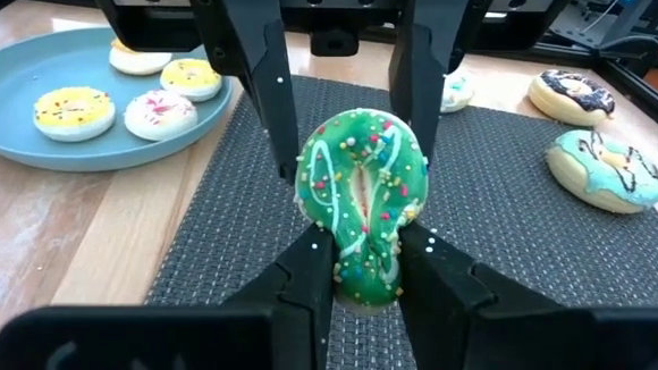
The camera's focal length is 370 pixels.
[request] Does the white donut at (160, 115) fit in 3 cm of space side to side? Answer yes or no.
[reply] No.
